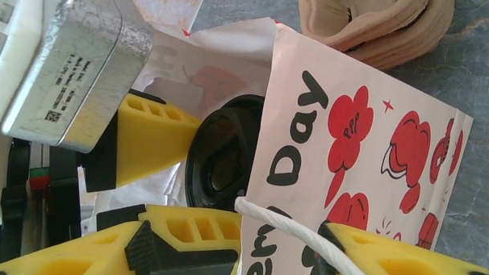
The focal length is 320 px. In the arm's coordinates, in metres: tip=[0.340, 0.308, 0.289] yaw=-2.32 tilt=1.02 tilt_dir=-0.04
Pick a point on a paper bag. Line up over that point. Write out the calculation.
Paper bag: at (326, 158)
Where the gripper would land: (462, 212)
Error right in the picture ≈ 0.000 m
Error up in the picture ≈ 0.029 m
Picture right, in the arm's axes = (cos(yaw), sin(yaw)) = (cos(-2.32), sin(-2.32)) = (-0.681, -0.732)
Picture up, in the arm's axes = (-sin(yaw), cos(yaw)) = (0.732, -0.681)
Move = error right * picture right + error up * picture up = 0.000 * (-0.681, -0.732) + 0.029 * (0.732, -0.681) = (0.021, -0.020) m
Goal = tip + move = (0.340, 0.308) + (0.021, -0.020) = (0.361, 0.288) m
Distance to move = sqrt(0.021^2 + (-0.020)^2) = 0.029 m
Lined up before moving (within 0.02 m)? 0.029 >= 0.02, so no
